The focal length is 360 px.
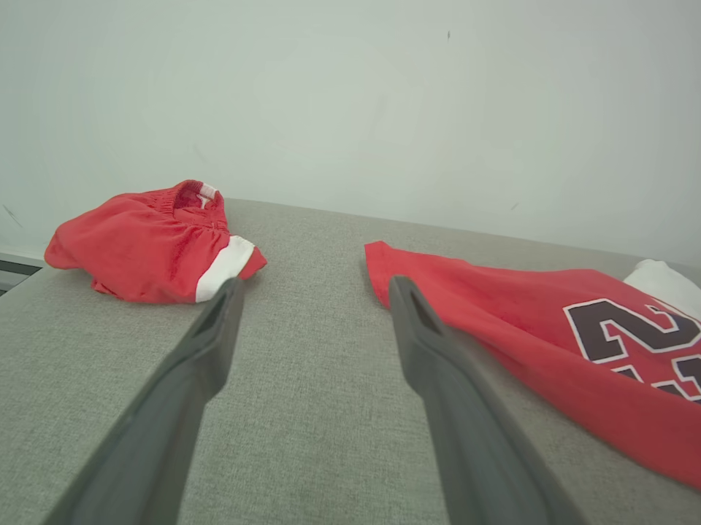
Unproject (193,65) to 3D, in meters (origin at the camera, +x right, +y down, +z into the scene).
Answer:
(-0.259, -0.328, 0.569)

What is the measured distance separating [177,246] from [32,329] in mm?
124

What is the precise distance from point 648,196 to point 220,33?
0.77 meters

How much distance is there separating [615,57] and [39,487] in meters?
0.81

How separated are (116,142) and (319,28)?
1.368ft

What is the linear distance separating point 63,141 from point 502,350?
80.6 centimetres

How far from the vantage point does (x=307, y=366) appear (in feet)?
0.78

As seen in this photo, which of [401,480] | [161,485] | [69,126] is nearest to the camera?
[161,485]

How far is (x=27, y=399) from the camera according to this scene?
0.616 feet

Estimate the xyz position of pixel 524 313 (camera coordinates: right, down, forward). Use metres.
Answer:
(0.136, 0.041, 0.286)

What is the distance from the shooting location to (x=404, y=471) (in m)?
0.19

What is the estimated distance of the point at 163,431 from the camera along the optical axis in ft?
0.19

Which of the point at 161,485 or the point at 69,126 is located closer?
the point at 161,485

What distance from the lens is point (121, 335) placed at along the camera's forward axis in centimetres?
23.8

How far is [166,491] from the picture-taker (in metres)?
0.06

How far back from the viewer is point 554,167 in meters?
0.63

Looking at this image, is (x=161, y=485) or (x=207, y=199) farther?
(x=207, y=199)

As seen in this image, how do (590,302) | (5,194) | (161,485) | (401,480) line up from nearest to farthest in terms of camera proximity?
(161,485) → (401,480) → (590,302) → (5,194)

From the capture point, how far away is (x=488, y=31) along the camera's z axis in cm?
54.9

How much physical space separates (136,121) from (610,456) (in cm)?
76.6

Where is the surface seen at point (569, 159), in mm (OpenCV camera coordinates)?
(365, -172, 624)

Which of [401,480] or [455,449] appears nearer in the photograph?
[455,449]

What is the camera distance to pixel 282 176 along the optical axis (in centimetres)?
64.5
